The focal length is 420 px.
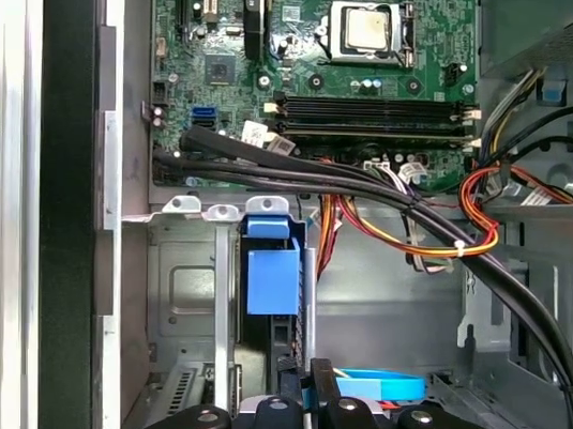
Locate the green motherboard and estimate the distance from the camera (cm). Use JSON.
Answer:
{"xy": [365, 65], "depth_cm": 32.1}

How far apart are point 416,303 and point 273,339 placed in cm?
20.0

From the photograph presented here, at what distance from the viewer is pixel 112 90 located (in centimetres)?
15.7

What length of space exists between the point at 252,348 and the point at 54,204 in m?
0.095

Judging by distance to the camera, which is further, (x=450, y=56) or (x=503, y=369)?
(x=450, y=56)

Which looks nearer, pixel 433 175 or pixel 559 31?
pixel 559 31

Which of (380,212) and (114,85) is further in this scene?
(380,212)

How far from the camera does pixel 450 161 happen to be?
33.0cm

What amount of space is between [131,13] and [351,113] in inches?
6.32

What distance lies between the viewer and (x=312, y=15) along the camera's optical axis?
31.7 centimetres

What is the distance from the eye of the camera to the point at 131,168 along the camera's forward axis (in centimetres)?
25.7

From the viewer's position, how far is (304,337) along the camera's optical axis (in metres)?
0.185

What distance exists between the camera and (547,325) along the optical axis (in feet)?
0.717

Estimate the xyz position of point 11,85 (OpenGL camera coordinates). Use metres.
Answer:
(-0.208, 0.098, -0.313)

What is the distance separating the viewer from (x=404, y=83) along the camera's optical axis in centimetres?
32.4

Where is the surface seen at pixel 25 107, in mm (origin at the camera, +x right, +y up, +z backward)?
(-198, 81, -314)

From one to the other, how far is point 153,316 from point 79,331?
0.567 feet

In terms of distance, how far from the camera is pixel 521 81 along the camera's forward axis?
0.321 metres
